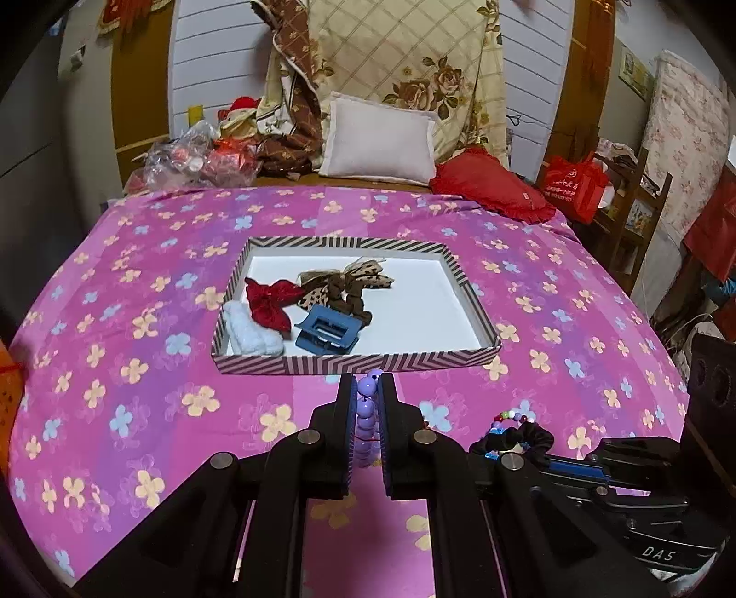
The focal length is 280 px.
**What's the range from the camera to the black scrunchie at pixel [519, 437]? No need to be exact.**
13 cm.

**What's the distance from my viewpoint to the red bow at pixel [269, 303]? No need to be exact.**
32 cm.

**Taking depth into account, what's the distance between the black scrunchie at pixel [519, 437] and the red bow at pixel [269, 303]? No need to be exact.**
29 cm.

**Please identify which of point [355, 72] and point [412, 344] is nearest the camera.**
Point [412, 344].

